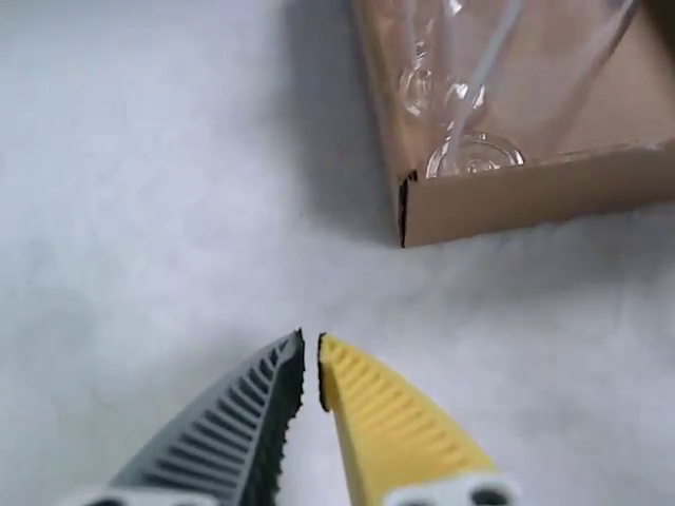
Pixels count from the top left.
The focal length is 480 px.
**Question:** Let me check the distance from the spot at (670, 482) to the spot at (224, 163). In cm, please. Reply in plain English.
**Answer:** I'd say 19.4 cm.

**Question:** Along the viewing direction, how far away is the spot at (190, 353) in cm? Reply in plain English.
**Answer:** The depth is 17.4 cm.

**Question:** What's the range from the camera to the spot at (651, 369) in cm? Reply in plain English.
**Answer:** Maybe 15.2 cm.

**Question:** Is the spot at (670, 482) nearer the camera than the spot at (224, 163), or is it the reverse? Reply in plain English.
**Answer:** Should be the spot at (670, 482).

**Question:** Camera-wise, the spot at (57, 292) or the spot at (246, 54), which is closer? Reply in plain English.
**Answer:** The spot at (57, 292) sits closer.

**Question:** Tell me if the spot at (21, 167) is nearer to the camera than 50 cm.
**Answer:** Yes

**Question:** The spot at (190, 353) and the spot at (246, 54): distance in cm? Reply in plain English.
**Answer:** It's about 13.6 cm.

